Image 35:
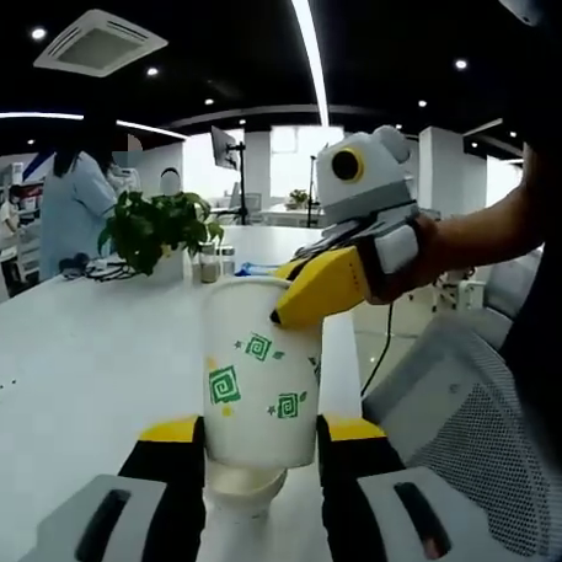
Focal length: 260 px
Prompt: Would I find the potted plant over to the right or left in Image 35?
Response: left

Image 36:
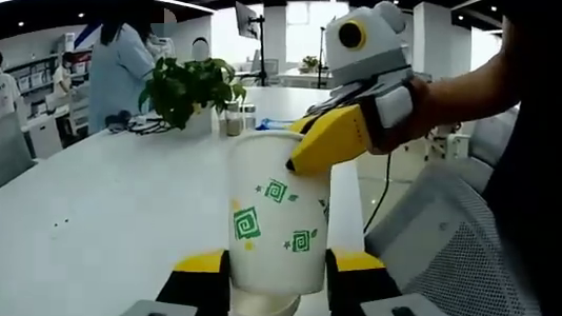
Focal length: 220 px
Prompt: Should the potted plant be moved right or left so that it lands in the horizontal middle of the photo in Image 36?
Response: right

